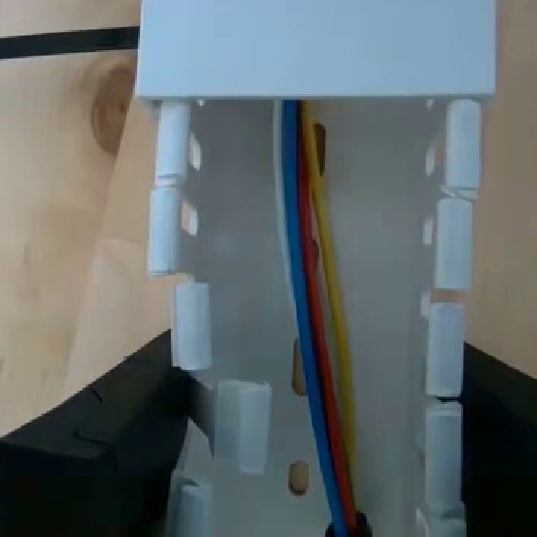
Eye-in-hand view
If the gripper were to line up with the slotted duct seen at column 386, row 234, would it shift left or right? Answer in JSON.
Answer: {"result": "right"}
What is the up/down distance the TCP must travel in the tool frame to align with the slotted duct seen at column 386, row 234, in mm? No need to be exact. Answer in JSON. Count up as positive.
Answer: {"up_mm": 27}
